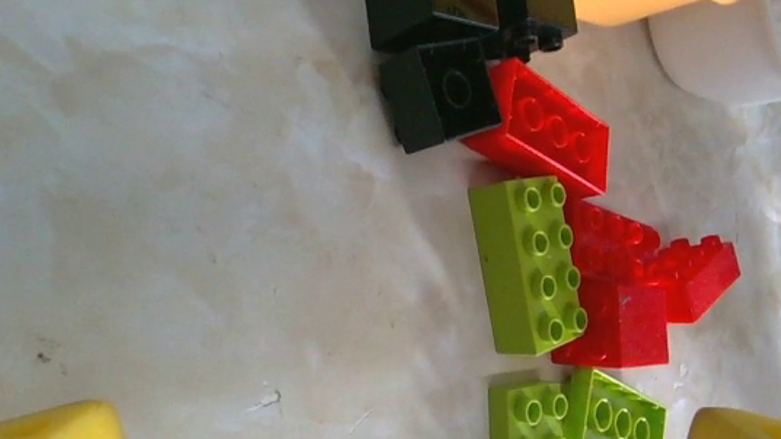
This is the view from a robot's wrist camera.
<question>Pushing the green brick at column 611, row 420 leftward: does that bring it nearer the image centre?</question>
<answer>Yes.</answer>
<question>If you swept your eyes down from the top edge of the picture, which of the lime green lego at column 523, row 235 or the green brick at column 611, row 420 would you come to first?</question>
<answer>The lime green lego.</answer>
